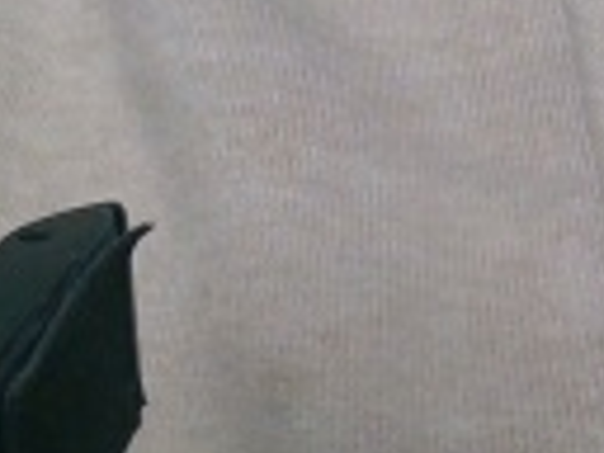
Seen from the camera, the surface at column 252, row 342 lies at a depth of 15.1 centimeters.
The camera sees the sweater at pixel column 375, row 30 at a depth of 19.6 centimeters.
The surface at column 568, row 30 lies at roughly 19.4 centimeters from the camera.
Out of the surface at column 360, row 68 and the surface at column 460, row 375, closest to the camera is the surface at column 460, row 375.
The surface at column 587, row 271 has a depth from the camera of 15.3 centimeters.
Looking through the camera, the surface at column 327, row 389 is about 14.4 centimeters away.
Measured from the camera, the surface at column 474, row 271 is 15.5 centimeters away.
